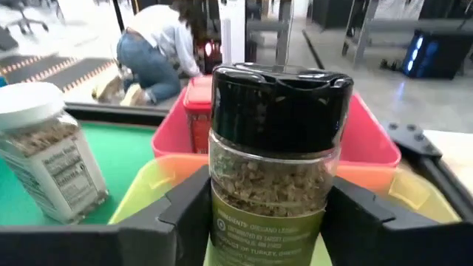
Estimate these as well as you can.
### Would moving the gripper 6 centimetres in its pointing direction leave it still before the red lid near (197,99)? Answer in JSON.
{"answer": true}

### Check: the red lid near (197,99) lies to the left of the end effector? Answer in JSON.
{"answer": true}

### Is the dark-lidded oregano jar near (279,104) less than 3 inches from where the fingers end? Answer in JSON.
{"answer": true}

